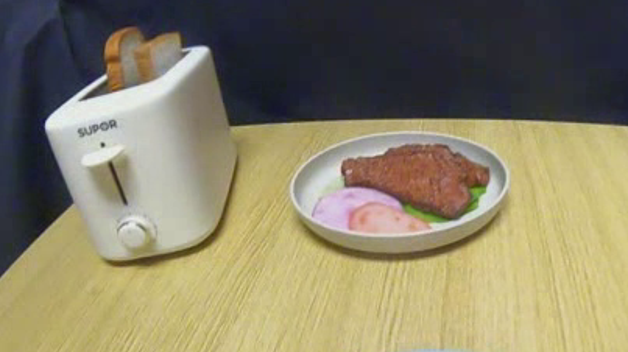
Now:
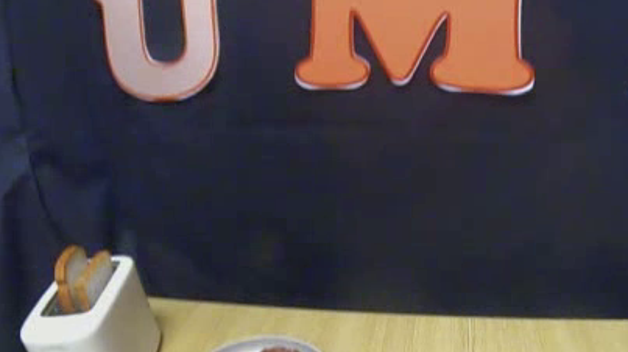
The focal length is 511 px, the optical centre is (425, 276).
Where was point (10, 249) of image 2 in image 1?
[28, 109]
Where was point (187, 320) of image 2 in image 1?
[267, 141]
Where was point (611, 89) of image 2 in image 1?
out of view
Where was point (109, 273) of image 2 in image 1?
[179, 55]
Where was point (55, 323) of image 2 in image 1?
[102, 101]
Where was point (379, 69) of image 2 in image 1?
out of view
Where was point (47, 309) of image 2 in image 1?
[90, 94]
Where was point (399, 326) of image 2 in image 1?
[547, 140]
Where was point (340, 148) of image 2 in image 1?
out of view
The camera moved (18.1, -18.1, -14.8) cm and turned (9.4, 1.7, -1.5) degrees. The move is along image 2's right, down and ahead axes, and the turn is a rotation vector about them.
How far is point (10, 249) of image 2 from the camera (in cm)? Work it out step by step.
Same point in image 1: (28, 109)
Lens distortion: too large to triangulate
Estimated depth: about 85.2 cm
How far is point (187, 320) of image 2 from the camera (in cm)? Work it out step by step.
Same point in image 1: (267, 141)
Lens distortion: too large to triangulate
Estimated depth: about 79.4 cm
